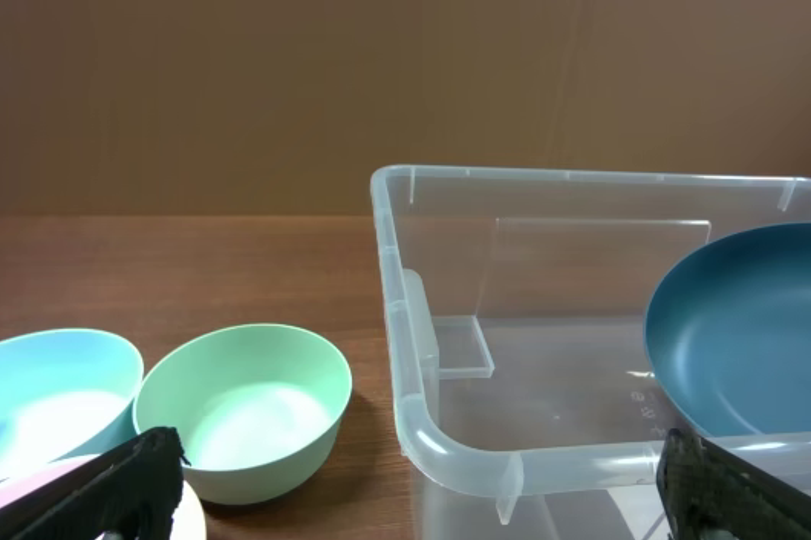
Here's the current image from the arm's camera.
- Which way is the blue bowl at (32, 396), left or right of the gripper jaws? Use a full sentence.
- To center on the blue bowl at (32, 396), the arm must translate left.
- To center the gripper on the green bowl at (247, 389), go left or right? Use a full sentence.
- The side of the gripper that the green bowl at (247, 389) is on is the left.
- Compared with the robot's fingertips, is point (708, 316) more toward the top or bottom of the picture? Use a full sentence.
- Point (708, 316) is nearer the top of the picture than the robot's fingertips.
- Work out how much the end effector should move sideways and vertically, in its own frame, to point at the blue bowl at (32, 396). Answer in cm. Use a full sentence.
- The alignment correction needed for the blue bowl at (32, 396) in the tool frame is 25.0 cm left and 13.5 cm down.
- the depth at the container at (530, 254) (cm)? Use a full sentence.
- Measured from the camera, the container at (530, 254) is 40.6 cm away.
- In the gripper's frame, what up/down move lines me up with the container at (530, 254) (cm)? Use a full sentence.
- The up/down offset of the container at (530, 254) from the tool axis, in the tool frame, is 9.0 cm down.
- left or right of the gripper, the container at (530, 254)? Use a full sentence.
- To line up with the container at (530, 254), the gripper must shift right.
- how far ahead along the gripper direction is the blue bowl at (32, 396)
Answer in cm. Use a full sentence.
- Measured along the approach axis, the fingertips are short of the blue bowl at (32, 396) by 17.7 cm.
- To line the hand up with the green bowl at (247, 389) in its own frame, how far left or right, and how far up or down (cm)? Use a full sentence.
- The in-plane displacement from the gripper axis to the green bowl at (247, 389) amounts to 12.1 cm left and 14.6 cm down.
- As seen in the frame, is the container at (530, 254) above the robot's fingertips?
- Yes.
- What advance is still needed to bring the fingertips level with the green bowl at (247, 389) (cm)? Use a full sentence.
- Along where the gripper points, the separation between its tips and the green bowl at (247, 389) is 20.0 cm.
